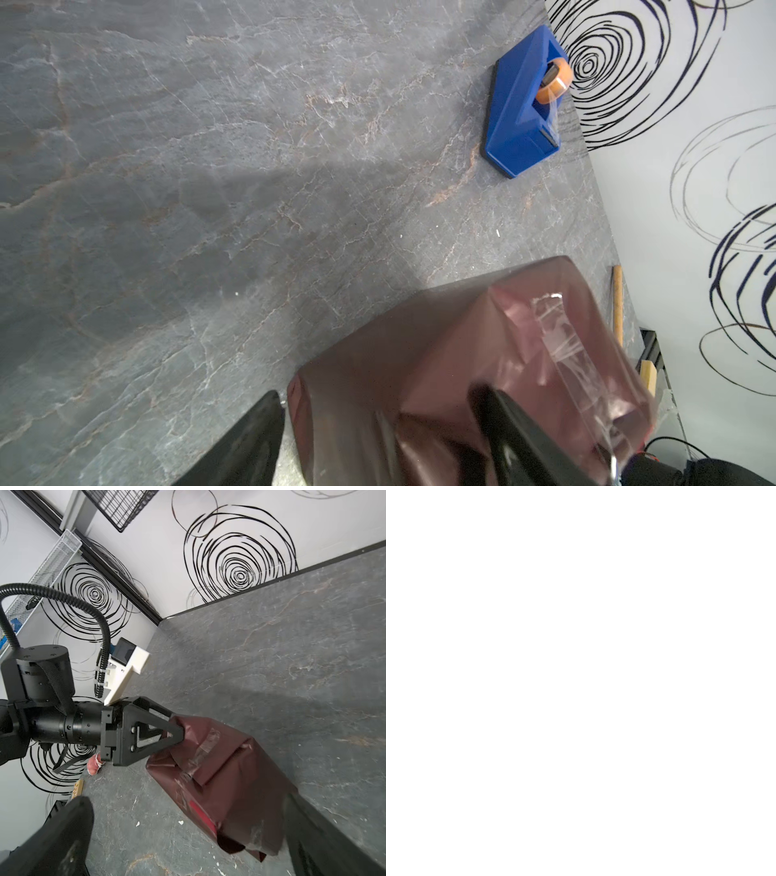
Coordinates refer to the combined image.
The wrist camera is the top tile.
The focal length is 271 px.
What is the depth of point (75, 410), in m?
0.13
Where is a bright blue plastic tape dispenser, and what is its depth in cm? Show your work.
Pixel: (520, 109)
Edges: (491, 95), (558, 106)
Size in pixels = √((558 − 491)² + (106 − 95)²) = 68 px
True size ≈ 7.8 cm
Depth = focal length × true size ÷ size in pixels = 271 × 7.8 ÷ 68 = 31.1 cm
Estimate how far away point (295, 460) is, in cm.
17.6
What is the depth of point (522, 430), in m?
0.07
